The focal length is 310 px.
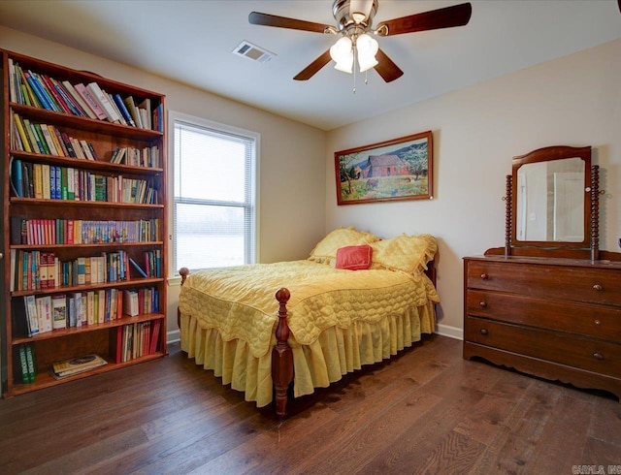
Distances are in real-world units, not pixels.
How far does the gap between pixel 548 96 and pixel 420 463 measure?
9.60 ft

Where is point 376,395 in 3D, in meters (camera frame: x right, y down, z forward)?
(0.44, 1.04, 2.02)

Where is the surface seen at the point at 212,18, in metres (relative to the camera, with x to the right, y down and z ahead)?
(-0.66, -1.46, 2.06)

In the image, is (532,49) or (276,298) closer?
(276,298)

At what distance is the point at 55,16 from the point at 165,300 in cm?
214

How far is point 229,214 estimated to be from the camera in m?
3.41

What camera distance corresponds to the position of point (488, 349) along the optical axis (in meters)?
2.45

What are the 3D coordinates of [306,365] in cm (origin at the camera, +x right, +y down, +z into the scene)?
(-3, 78, 186)

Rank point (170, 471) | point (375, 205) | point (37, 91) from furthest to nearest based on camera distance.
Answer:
point (375, 205) → point (37, 91) → point (170, 471)

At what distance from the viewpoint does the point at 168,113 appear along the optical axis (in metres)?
2.91

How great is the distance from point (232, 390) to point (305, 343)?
2.30 ft

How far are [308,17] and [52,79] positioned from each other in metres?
1.86

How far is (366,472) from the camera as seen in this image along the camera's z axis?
1.37 metres

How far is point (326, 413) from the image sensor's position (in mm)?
1816

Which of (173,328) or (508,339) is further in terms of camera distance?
(173,328)

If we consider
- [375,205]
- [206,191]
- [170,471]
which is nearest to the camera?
[170,471]

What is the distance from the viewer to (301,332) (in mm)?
1800

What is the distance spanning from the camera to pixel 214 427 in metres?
1.69

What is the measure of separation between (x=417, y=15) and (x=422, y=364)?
2.40 m

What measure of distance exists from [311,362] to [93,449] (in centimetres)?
119

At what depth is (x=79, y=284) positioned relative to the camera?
230cm

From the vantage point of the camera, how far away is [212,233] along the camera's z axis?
3.29m

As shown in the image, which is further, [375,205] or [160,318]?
[375,205]
